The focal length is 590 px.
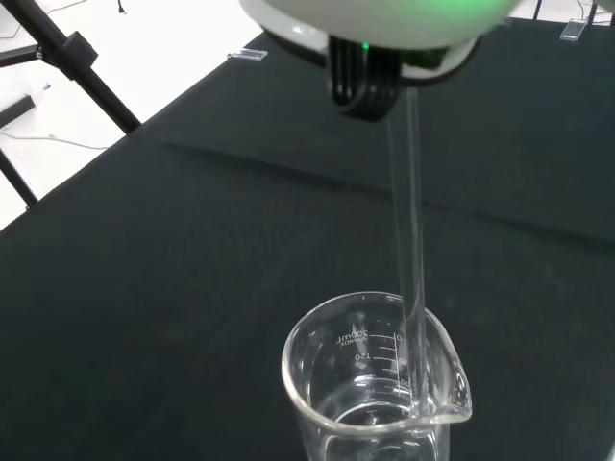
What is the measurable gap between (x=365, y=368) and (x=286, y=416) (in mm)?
67

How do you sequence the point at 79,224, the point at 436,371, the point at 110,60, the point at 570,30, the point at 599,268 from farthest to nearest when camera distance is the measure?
1. the point at 110,60
2. the point at 570,30
3. the point at 79,224
4. the point at 599,268
5. the point at 436,371

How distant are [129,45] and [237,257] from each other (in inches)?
90.49

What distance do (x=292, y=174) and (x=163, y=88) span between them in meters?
1.779

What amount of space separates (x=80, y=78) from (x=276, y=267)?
30.0cm

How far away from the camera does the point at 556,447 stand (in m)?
0.289

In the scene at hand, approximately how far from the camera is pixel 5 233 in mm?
480

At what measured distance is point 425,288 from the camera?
0.375m

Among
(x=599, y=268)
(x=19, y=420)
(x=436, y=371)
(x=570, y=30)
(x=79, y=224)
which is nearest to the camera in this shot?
(x=436, y=371)

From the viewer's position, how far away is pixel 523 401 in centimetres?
30.9

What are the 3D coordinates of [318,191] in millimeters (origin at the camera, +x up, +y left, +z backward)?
(32, -7, -465)

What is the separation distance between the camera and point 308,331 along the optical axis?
25.0 centimetres

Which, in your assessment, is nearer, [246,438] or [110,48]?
[246,438]

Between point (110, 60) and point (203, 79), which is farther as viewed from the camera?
point (110, 60)

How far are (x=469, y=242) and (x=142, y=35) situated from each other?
243.6cm

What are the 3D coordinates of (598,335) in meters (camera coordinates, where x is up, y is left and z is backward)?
(-0.059, -0.162, -0.333)

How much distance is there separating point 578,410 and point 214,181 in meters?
0.319

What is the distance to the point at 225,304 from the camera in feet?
1.273

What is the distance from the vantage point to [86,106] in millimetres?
2072

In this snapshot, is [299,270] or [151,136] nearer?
[299,270]

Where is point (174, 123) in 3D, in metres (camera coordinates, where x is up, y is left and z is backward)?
(0.106, 0.133, -0.576)

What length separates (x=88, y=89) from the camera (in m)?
0.571

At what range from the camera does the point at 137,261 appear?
0.432 meters
